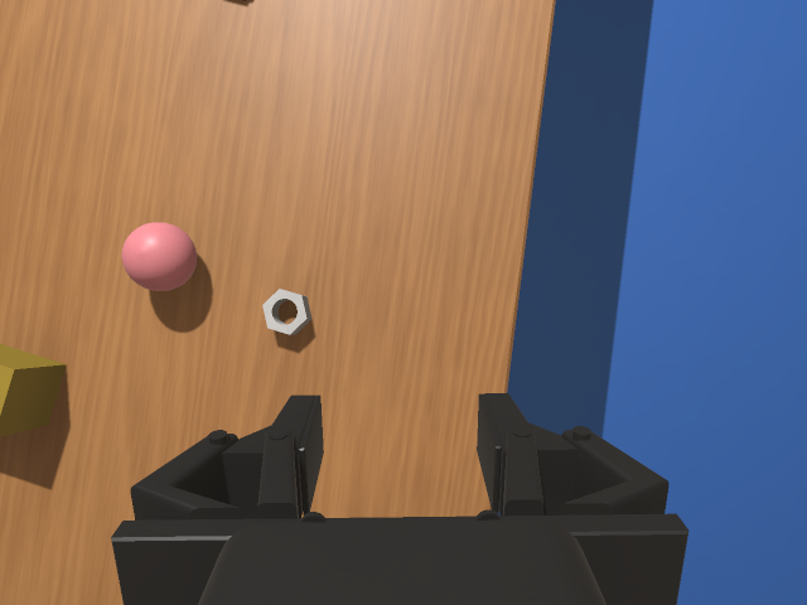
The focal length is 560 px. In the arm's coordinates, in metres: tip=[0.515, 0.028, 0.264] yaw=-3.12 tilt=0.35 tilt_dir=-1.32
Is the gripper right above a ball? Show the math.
Ball: at (159, 256)
Going straight down, the gripper lands at: (423, 374)
Error right in the image ≈ -0.152 m
Error up in the image ≈ 0.071 m
Image right, in the arm's axes = (cos(yaw), sin(yaw)) = (cos(-3.12), sin(-3.12)) = (-1.000, -0.022)
Image up, in the arm's axes = (-sin(yaw), cos(yaw)) = (0.022, -1.000)
Move = error right × image right + error up × image up = -0.152 × (-1.000, -0.022) + 0.071 × (0.022, -1.000) = (0.154, -0.068) m
Target = tip + move = (0.515, 0.028) + (0.154, -0.068) = (0.669, -0.040) m
Length of the move = √(0.154² + (-0.068)²) = 0.168 m
Lined up (within 0.02 m)? 0.168 ≥ 0.02, so no
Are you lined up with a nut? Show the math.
Nut: at (274, 311)
Going straight down, the gripper lands at: (423, 374)
Error right in the image ≈ -0.094 m
Error up in the image ≈ 0.039 m
Image right, in the arm's axes = (cos(yaw), sin(yaw)) = (cos(-3.12), sin(-3.12)) = (-1.000, -0.022)
Image up, in the arm's axes = (-sin(yaw), cos(yaw)) = (0.022, -1.000)
Move = error right × image right + error up × image up = -0.094 × (-1.000, -0.022) + 0.039 × (0.022, -1.000) = (0.095, -0.037) m
Target = tip + move = (0.515, 0.028) + (0.095, -0.037) = (0.610, -0.009) m
Length of the move = √(0.095² + (-0.037)²) = 0.102 m
Lined up (within 0.02 m)? 0.102 ≥ 0.02, so no
